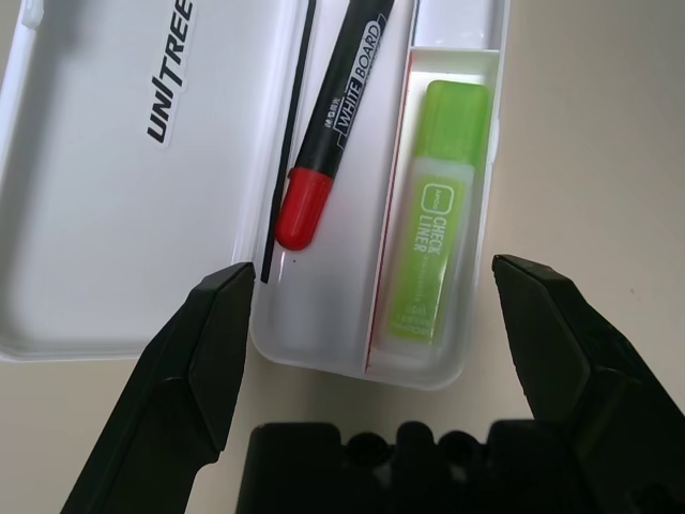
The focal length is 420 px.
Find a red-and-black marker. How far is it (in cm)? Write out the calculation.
Position in the image: (317, 163)
Edge pixels: (312, 115), (350, 128)
Size in pixels = sqrt((350 - 312)**2 + (128 - 115)**2) = 40 px
Real size ~ 1.6 cm
Depth = focal length * real size / size in pixels = 420 * 1.6 / 40 = 16.8 cm
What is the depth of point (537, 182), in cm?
17.9
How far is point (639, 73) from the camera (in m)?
0.180
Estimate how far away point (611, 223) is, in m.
0.173
